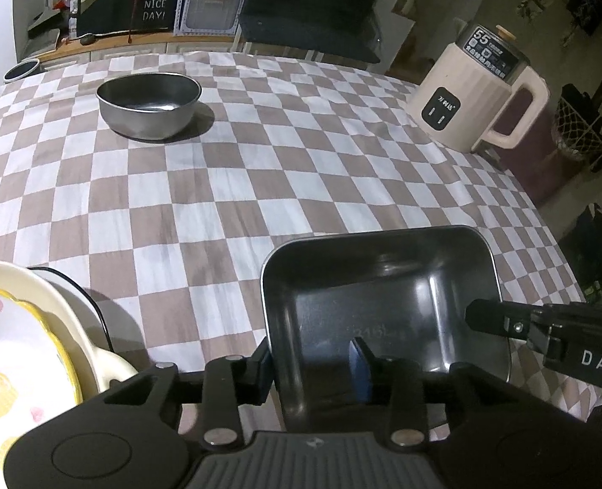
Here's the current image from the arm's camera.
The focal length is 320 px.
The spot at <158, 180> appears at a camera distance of 270 millimeters.
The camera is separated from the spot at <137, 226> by 239 millimeters.
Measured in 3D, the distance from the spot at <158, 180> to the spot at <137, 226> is 54 millimeters.
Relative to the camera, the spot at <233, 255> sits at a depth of 252 millimeters.
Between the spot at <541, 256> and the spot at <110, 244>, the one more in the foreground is the spot at <110, 244>.
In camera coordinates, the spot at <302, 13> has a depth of 1537 millimeters.
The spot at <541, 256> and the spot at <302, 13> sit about 1845 millimeters from each other.
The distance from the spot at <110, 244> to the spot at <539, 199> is 2175 millimeters.
